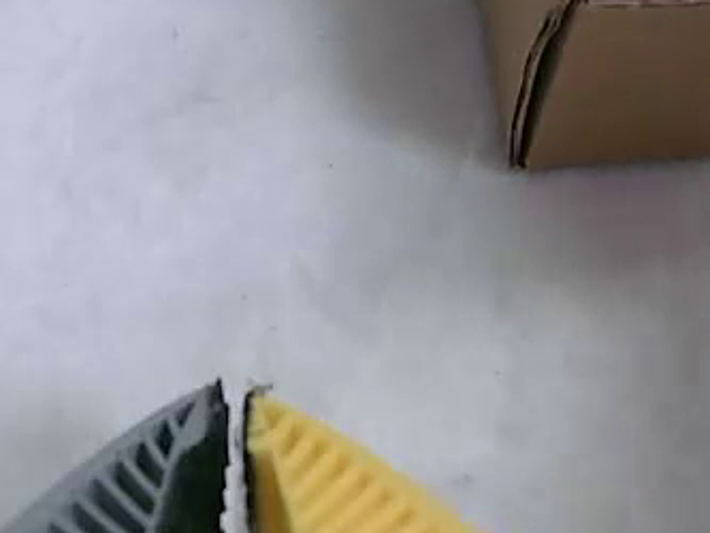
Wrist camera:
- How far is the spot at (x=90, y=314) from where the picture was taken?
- 0.182 m
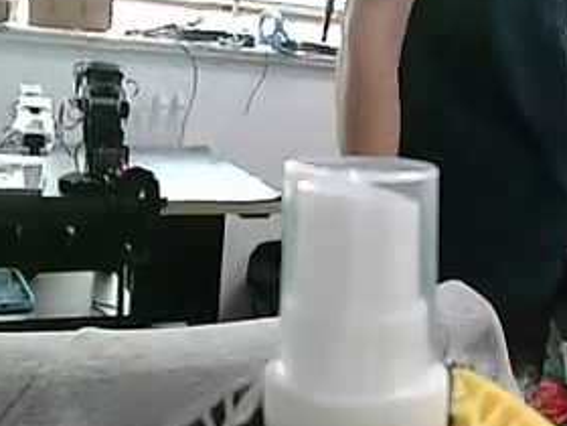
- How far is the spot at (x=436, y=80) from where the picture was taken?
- 0.858 m
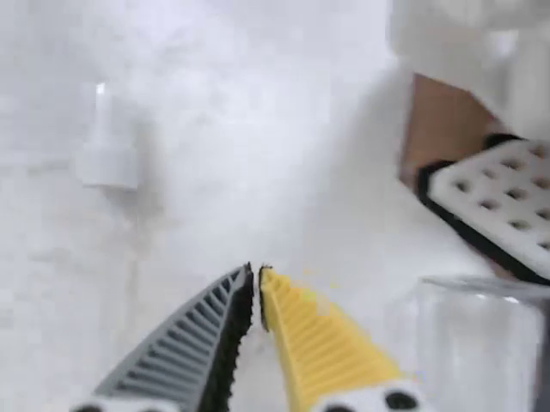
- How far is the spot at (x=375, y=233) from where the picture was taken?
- 0.158 m
